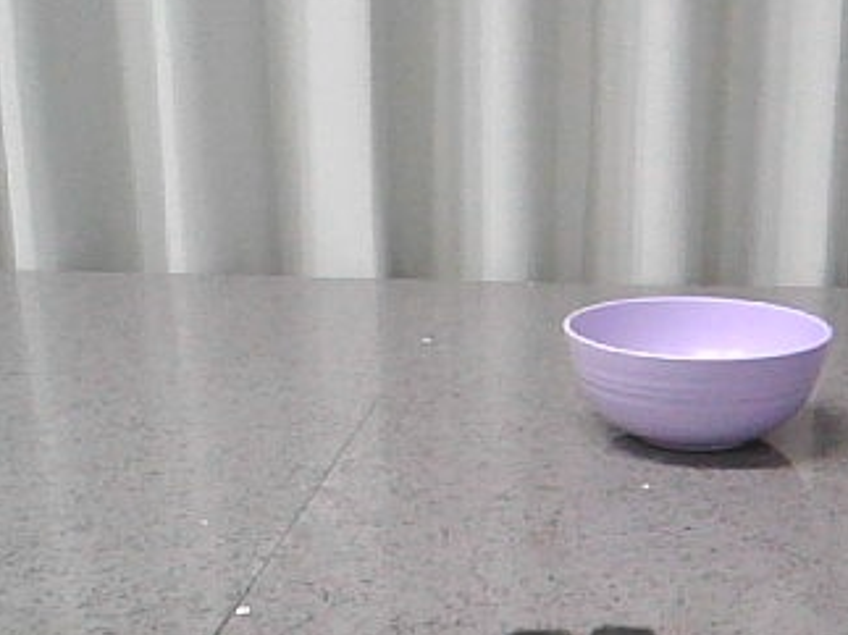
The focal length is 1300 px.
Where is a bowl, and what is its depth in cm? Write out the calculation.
Position in the image: (686, 373)
Edge pixels: (576, 373), (817, 373)
Apparent size = 817 - 576 = 241 px
True size ≈ 11.6 cm
Distance = focal length × true size / apparent size = 1300 × 11.6 / 241 = 62.6 cm
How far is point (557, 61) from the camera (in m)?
1.031
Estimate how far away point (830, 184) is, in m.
1.037
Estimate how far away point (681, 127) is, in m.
1.027
